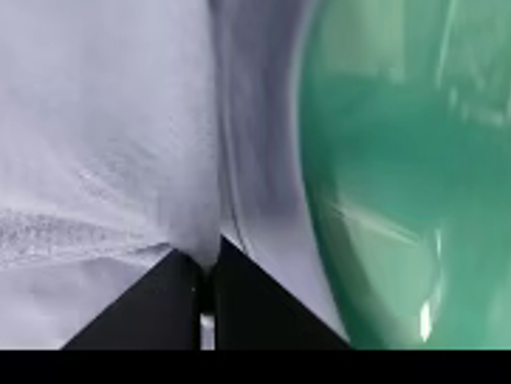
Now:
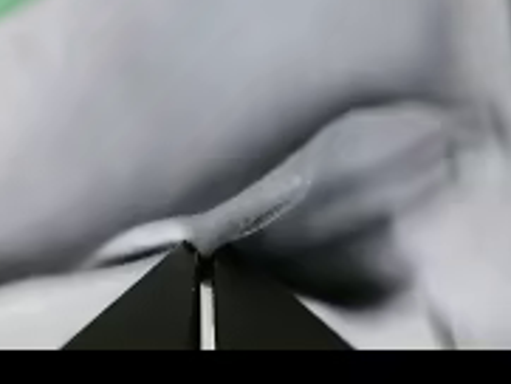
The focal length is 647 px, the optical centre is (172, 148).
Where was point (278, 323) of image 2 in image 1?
on the gripper
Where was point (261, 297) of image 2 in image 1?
on the gripper
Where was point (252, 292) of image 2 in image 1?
on the gripper
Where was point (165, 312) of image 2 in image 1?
on the gripper
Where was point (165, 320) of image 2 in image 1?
on the gripper
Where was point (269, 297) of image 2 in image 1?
on the gripper
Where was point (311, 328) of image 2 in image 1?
on the gripper
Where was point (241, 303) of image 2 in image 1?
on the gripper
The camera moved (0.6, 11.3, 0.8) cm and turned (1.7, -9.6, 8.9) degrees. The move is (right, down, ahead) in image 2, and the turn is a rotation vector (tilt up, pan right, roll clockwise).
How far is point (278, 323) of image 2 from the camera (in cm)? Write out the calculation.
Same point in image 1: it moves with the camera, so can't triangulate
Depth by eye ≈ 11.3 cm
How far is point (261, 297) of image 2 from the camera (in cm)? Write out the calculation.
Same point in image 1: it moves with the camera, so can't triangulate
Depth by eye ≈ 12.4 cm
